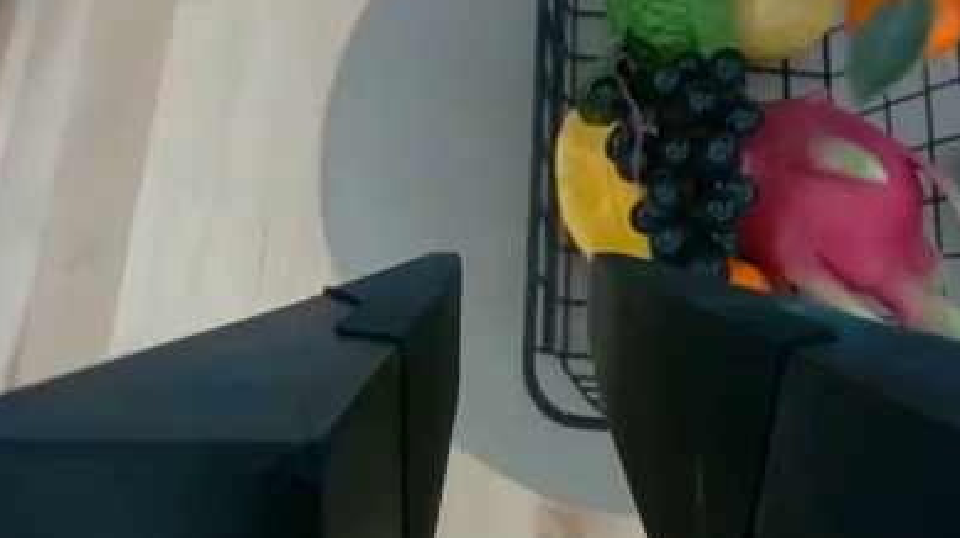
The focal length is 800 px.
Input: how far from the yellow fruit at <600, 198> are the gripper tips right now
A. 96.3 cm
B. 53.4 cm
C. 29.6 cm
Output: C
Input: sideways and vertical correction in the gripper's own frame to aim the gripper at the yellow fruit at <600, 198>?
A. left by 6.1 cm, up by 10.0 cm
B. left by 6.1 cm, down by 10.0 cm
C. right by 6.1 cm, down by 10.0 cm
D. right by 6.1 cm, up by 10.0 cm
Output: C
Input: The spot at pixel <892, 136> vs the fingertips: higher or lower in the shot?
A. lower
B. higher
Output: B
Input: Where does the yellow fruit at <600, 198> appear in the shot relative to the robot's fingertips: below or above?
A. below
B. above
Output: B
